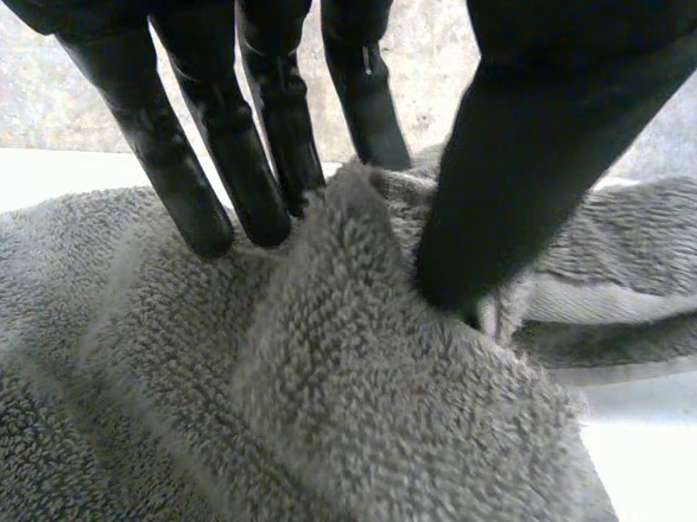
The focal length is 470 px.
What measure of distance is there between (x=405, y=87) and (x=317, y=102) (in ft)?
0.45

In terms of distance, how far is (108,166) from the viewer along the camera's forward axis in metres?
0.56

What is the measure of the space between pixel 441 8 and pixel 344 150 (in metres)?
0.24

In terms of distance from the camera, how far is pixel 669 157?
2.882ft

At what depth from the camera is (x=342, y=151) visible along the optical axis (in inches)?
28.09

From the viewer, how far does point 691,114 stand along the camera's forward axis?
83.2 cm

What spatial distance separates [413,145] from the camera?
0.74m

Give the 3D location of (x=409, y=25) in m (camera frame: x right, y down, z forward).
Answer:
(0.087, -0.338, 0.670)

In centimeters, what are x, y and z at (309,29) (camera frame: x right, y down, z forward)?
(-5.3, -31.7, 63.7)

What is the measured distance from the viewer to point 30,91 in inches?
22.81

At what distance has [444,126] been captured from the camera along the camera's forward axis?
0.74 metres

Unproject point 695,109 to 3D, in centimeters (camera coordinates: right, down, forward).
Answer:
(61.5, -26.9, 82.6)

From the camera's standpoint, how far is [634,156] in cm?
86.4

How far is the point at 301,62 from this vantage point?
2.136 ft
